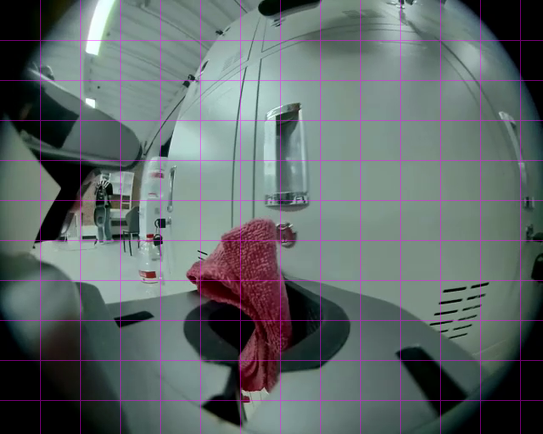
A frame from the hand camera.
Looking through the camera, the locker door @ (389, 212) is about 7.0 cm away.
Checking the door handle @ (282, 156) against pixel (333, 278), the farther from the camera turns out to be the door handle @ (282, 156).
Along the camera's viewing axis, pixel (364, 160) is 7.9 cm out.
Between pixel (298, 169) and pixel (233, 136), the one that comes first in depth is pixel (298, 169).
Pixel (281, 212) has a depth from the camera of 11.3 cm.
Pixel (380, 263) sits 7.1 cm from the camera.
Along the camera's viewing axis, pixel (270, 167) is 12.0 cm out.
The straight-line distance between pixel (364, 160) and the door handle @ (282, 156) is 6.9 cm.
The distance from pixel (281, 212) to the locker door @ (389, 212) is 8.5 cm.
